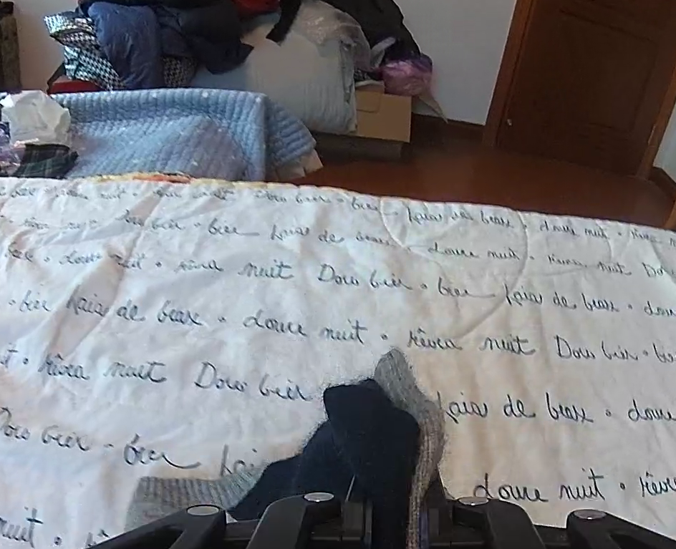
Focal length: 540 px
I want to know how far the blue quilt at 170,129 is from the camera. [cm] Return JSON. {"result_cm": 78.7}
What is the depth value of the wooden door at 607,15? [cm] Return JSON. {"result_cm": 196.6}
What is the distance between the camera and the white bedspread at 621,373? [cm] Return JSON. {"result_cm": 39.1}
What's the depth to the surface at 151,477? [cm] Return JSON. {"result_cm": 28.3}
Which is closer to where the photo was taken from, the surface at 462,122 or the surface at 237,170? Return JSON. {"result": "surface at 237,170"}
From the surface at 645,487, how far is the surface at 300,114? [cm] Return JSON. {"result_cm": 167.5}
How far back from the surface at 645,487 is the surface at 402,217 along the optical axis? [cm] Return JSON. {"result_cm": 25.8}
